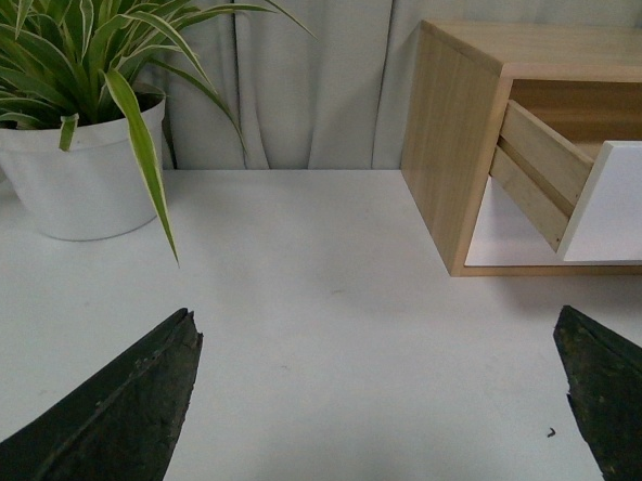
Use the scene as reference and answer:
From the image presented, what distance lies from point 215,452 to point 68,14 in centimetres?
34.0

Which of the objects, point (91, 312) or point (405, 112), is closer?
point (91, 312)

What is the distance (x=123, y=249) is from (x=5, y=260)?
0.114 meters

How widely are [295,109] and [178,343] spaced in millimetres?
538

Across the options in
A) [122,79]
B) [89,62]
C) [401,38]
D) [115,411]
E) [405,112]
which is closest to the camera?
[115,411]

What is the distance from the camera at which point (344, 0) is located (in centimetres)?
50.0

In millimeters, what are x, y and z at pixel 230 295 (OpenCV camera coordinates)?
(-86, 52, 412)

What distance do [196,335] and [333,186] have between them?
52.7 centimetres

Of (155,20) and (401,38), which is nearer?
(155,20)

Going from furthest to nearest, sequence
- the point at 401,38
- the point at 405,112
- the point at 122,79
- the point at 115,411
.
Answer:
the point at 405,112 → the point at 401,38 → the point at 122,79 → the point at 115,411

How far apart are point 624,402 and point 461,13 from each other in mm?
551

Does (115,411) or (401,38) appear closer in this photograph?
(115,411)

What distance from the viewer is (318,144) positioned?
2.034ft

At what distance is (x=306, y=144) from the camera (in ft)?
2.047

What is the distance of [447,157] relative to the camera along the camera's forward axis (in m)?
0.446

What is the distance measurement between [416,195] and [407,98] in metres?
0.134

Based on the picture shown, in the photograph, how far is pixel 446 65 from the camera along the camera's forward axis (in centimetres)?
44.4

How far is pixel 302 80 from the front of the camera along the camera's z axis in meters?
0.559

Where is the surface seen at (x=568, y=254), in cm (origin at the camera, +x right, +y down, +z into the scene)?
(15.7, 0.9, 27.0)

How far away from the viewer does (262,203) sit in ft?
1.865

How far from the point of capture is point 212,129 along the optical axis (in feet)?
1.963

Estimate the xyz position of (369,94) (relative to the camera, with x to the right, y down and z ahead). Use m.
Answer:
(0.064, -0.194, 0.575)

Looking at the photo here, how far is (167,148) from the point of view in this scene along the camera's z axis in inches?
23.88
